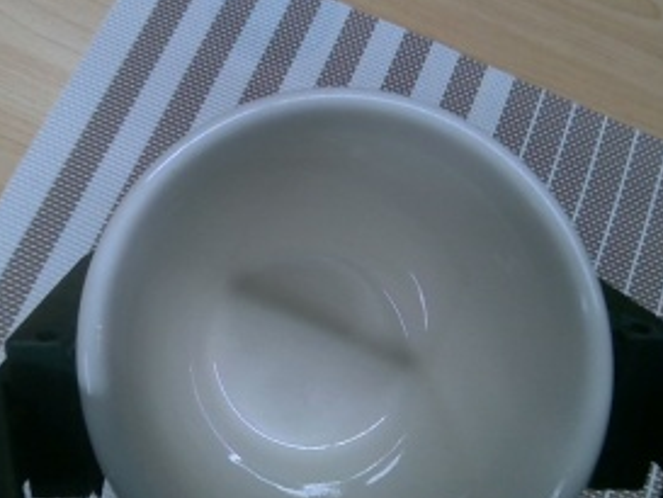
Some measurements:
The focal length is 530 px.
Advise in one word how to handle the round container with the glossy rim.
Gently
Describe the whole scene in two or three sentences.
A glossy, pale round bowl is seen from above, with a soft shadow across its inside. It is on a white and brownish striped placemat on a light wooden surface. Dark gripper parts are visible on the left and right sides of the bowl.
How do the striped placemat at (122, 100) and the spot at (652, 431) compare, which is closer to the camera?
Looks like the spot at (652, 431).
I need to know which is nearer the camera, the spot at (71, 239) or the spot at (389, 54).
The spot at (71, 239), by the look of it.
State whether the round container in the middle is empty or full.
It looks empty.
